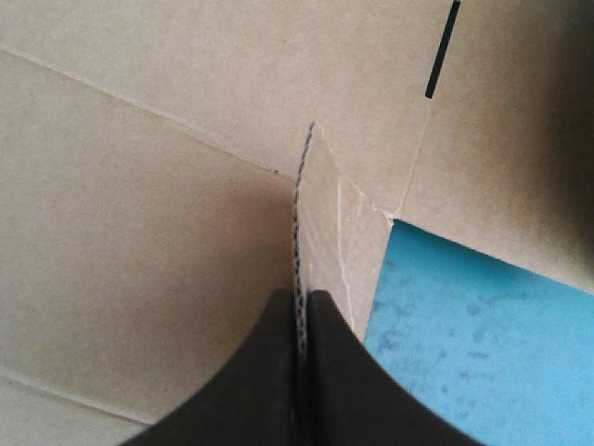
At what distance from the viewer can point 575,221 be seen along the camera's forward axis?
9.52 inches

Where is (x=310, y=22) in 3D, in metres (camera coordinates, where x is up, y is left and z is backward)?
(0.084, -0.007, -0.217)

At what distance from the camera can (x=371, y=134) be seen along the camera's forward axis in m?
0.216

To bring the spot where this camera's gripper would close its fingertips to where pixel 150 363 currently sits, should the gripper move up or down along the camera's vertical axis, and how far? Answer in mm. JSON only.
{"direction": "down", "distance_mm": 28}

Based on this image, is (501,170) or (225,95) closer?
(225,95)

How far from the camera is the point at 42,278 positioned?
0.546 ft

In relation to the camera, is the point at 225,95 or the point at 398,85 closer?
the point at 225,95

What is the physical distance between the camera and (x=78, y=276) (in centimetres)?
17.0

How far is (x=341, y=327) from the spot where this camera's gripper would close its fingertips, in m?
0.027

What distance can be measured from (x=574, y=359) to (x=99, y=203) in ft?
0.755

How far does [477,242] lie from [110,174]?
168mm

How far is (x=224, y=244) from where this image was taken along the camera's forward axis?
18.6cm

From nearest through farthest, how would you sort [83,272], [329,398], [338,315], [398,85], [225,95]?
[329,398], [338,315], [83,272], [225,95], [398,85]

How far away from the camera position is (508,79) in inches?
9.62

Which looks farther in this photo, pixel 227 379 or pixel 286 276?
pixel 286 276

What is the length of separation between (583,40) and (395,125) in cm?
13.7

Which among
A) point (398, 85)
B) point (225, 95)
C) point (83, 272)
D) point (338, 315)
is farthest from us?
point (398, 85)

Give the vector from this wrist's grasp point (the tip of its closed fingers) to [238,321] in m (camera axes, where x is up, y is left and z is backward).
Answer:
(-0.016, 0.024, -0.059)

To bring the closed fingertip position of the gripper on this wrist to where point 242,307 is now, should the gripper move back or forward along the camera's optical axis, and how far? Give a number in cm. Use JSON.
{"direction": "forward", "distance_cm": 6.1}

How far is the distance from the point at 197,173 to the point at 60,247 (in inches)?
2.25

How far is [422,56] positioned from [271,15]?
3.09 inches

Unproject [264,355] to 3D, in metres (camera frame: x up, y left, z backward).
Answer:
(-0.029, 0.006, -0.086)

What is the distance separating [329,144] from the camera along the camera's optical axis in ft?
0.684

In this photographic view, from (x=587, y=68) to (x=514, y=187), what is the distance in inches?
3.61

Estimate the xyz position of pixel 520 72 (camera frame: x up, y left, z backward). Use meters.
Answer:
(0.069, -0.120, -0.248)

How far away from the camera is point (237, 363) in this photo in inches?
3.26

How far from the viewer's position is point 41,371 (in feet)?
0.528
